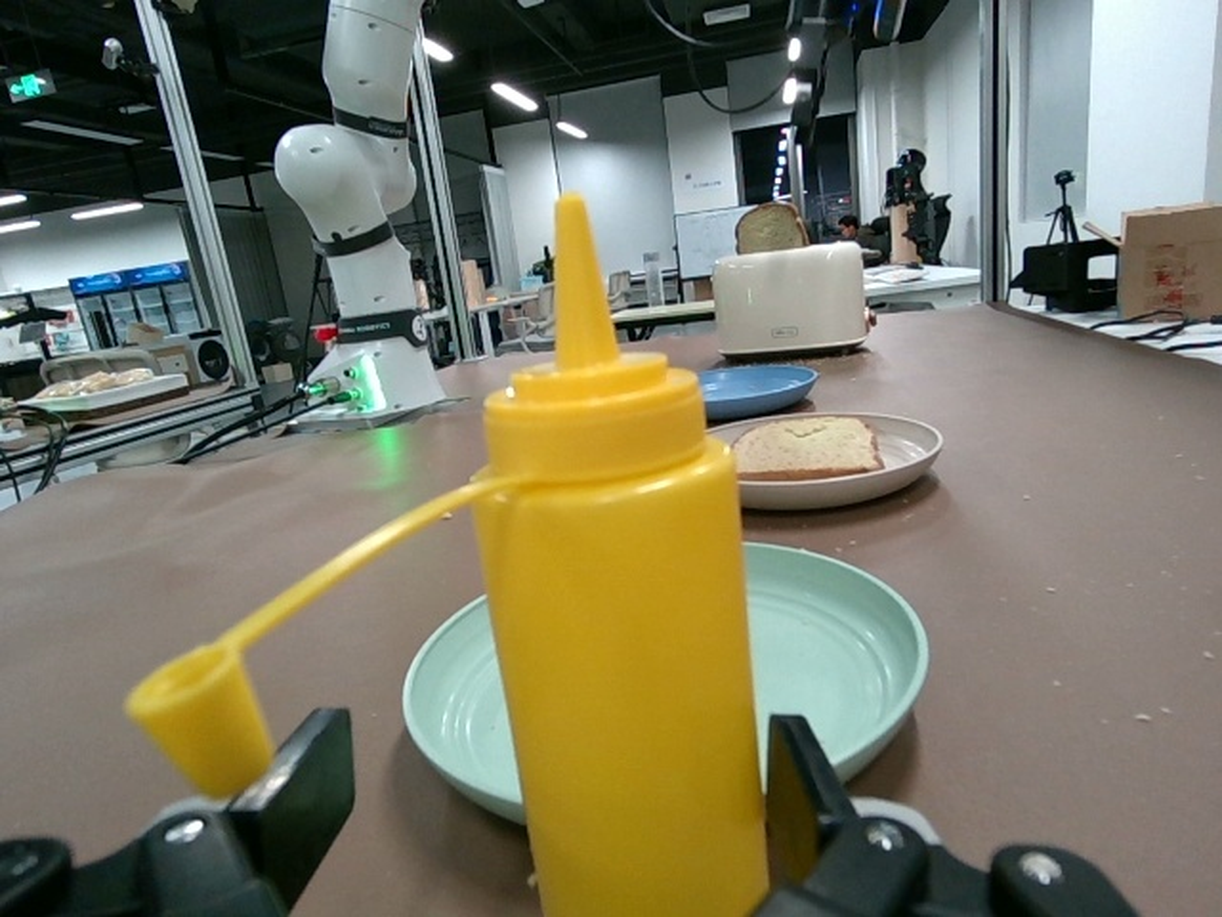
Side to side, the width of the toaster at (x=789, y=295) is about 6.1 inches.
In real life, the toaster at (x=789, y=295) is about 9.1 inches long.
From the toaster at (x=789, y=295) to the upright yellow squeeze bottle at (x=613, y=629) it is 42.3 inches.
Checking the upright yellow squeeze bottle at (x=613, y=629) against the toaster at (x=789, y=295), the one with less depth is the upright yellow squeeze bottle.
